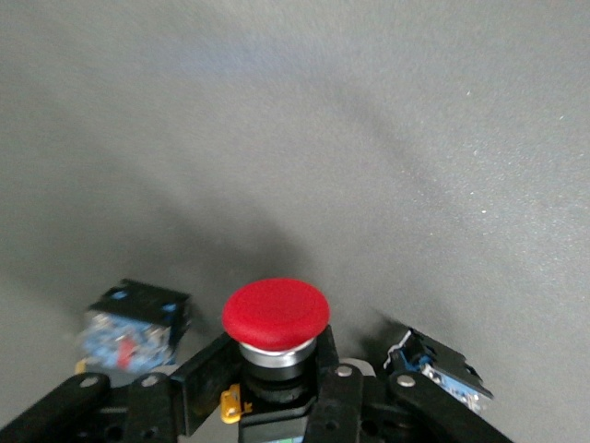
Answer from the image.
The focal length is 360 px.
Prompt: how far is it the spot at pixel (567, 104) to the spot at pixel (356, 101)
In cm, please.
Response: 8.2

Prompt: Which of the red button located at (275, 313) or the spot at pixel (525, 365) is the shorter distance from the camera?
Response: red button located at (275, 313)

Prompt: Please tell me the depth of the spot at pixel (356, 101) as seen from the camera. In cm, please.
Response: 14.0

Prompt: Give me the direct distance from the red button located at (275, 313) to the spot at pixel (525, 365). In cm, please.
Response: 13.2

Prompt: Please tell me whether the spot at pixel (206, 229) or the spot at pixel (176, 395) is farther from the camera.
Response: spot at pixel (206, 229)

Prompt: The spot at pixel (262, 262) is how far from the camera, in cm?
Response: 16.1

